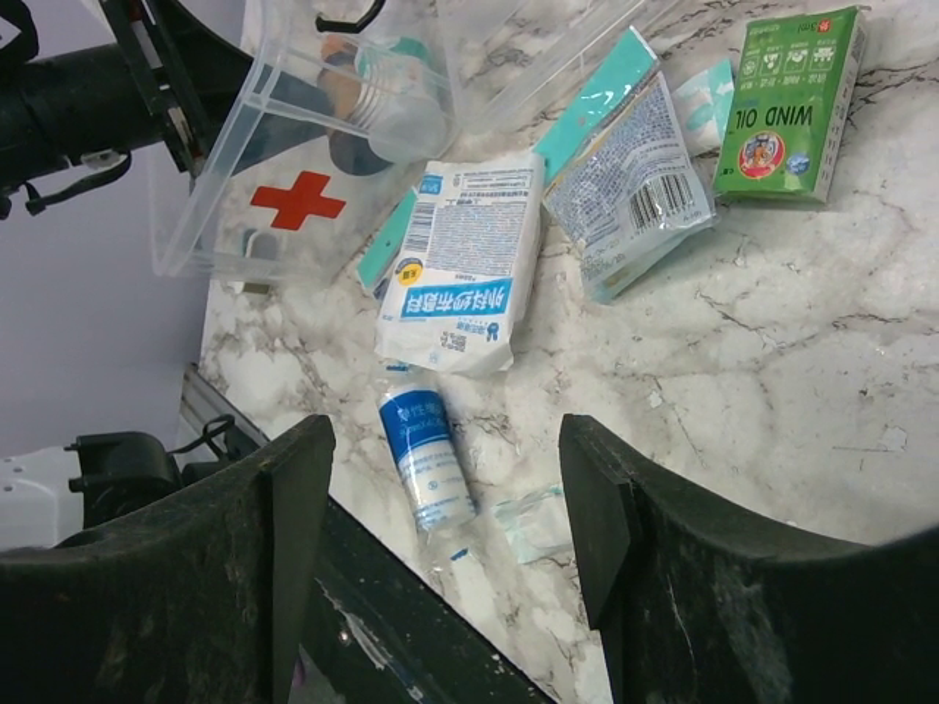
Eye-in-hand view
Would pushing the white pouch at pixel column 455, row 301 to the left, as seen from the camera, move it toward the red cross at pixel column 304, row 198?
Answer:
Yes.
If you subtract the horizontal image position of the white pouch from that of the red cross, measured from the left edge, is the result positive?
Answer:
No.
